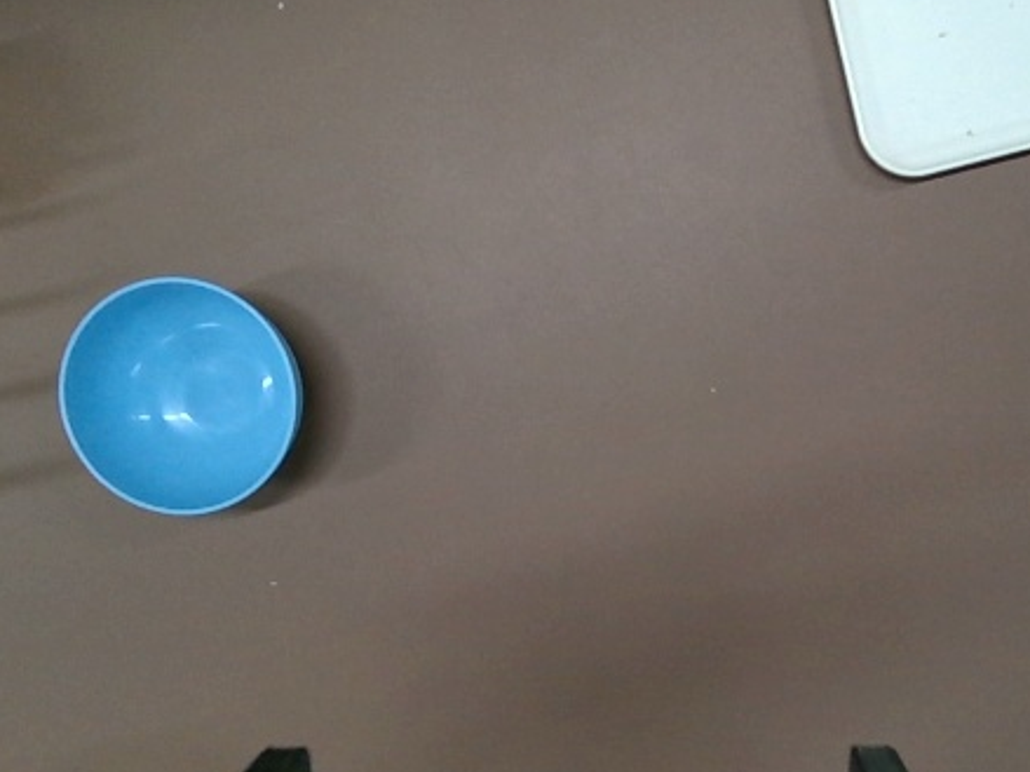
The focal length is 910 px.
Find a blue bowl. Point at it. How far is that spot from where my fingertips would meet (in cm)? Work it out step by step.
Where the fingertips would meet: at (583, 767), depth: about 16.4 cm
Blue bowl: at (177, 378), depth: about 54.8 cm
Forward = object depth - fingertip depth = 54.8 - 16.4 = 38.4 cm
Right of the fingertips: about -27.0 cm
Down from the fingertips: about -8.9 cm
Straight-line distance = sqrt(forward^2 + right^2 + down^2) = sqrt(38.4^2 + (-27.0)^2 + (-8.9)^2) = 47.8 cm
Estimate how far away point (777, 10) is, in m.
0.538
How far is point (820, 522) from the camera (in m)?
0.567
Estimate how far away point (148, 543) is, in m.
0.571
